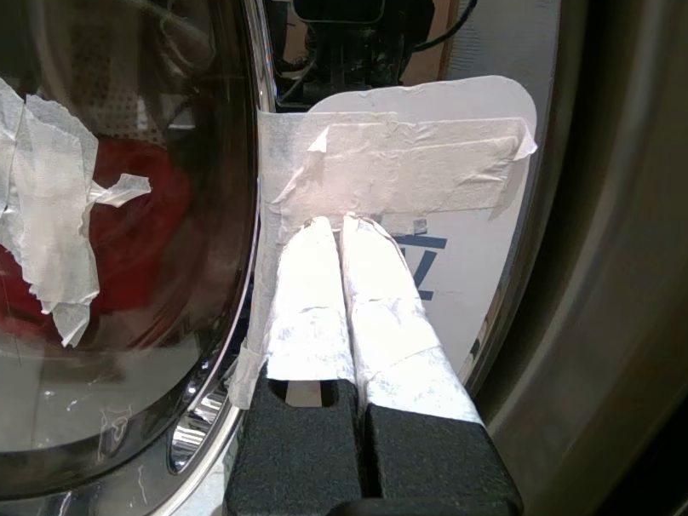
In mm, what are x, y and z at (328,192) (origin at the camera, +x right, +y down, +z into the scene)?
(-4, -16, 136)

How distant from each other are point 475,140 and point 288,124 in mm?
44

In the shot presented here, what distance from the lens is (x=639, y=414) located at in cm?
16.8

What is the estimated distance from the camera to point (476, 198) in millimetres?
139

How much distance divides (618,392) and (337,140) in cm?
10.5

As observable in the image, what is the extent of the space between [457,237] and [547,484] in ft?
0.320

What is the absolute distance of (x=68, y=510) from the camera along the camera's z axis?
0.781 feet

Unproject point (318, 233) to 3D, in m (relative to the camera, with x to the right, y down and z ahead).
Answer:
(-0.006, -0.006, 0.129)

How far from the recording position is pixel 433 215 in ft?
0.461

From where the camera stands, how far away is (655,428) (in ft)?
0.573

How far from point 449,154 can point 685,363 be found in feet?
0.288

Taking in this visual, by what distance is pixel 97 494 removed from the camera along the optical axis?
236mm

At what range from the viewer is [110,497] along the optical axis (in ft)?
0.767

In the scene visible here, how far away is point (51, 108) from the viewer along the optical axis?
0.530 feet

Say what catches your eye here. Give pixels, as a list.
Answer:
- clothes (129, 229)
